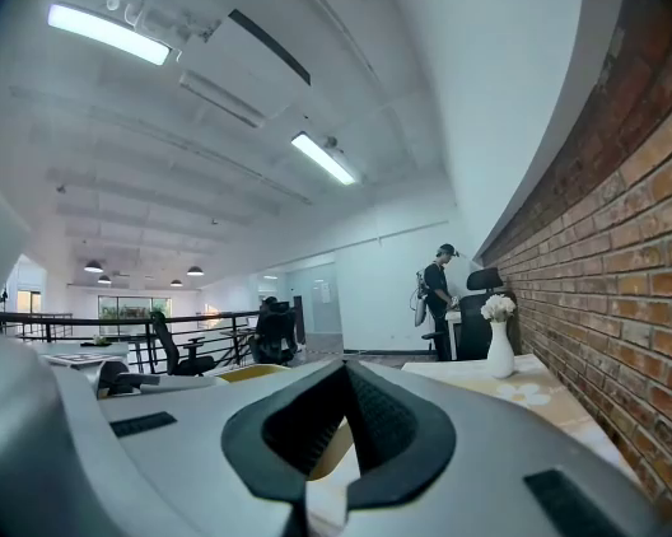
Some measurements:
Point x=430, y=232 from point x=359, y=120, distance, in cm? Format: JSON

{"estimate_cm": 205}

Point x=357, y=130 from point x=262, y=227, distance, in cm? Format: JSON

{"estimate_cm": 411}

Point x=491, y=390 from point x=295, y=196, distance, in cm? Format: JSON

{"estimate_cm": 442}

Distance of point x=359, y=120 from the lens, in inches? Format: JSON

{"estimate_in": 78}

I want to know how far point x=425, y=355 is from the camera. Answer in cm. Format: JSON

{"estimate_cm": 284}

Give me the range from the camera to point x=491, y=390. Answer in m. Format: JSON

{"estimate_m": 0.45}

